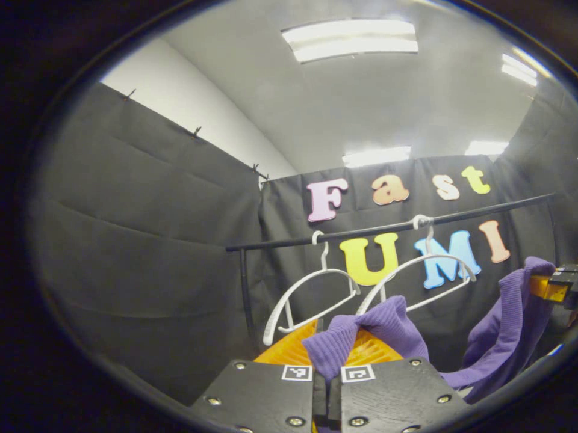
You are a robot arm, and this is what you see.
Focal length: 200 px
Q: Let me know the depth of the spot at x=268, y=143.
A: It's roughly 96.1 in from the lens.
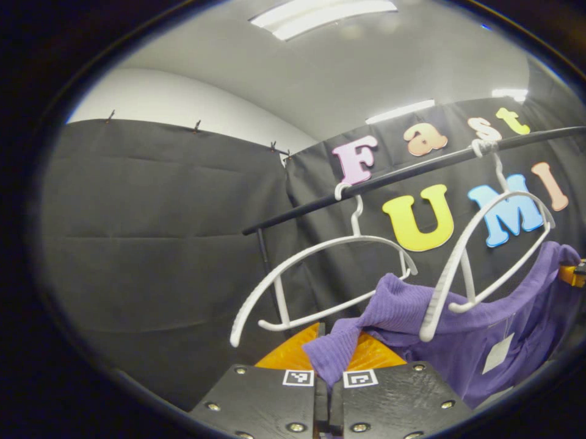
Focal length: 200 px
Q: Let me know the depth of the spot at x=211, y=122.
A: It's roughly 49.3 in from the lens.
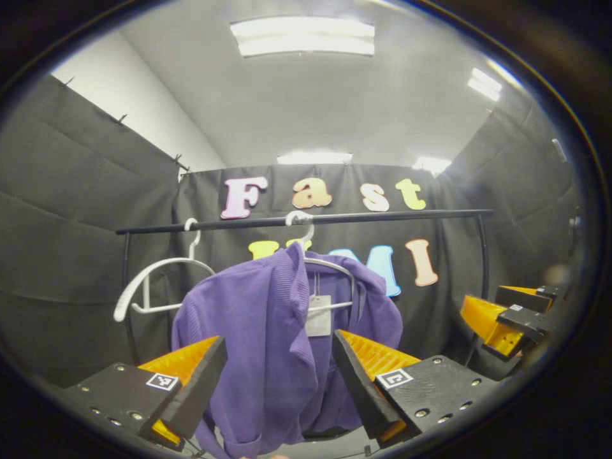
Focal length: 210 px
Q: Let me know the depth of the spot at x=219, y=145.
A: It's roughly 97.0 in from the lens.
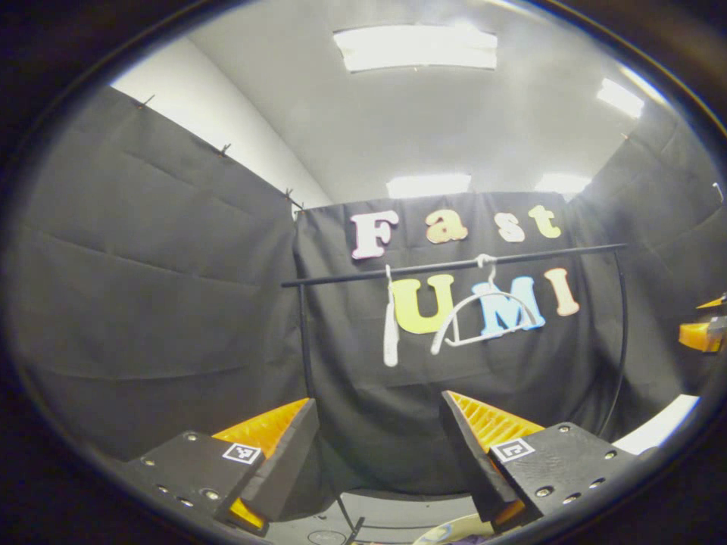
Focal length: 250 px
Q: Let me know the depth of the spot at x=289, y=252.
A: It's roughly 53.8 in from the lens.
